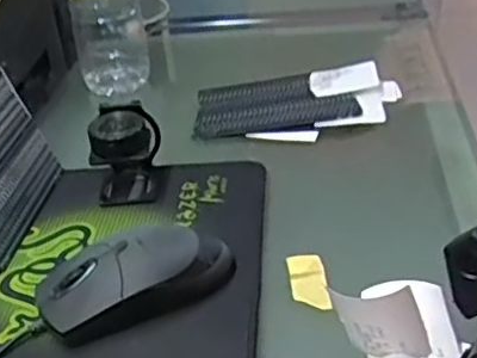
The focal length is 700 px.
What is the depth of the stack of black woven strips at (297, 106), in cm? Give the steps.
Endpoints: (193, 128), (400, 92)
Actual size ≈ 17.6 cm
Apparent size = √((400 − 193)² + (128 − 92)²) = 210 px
Depth = focal length × actual size / apparent size = 700 × 17.6 / 210 = 58.7 cm
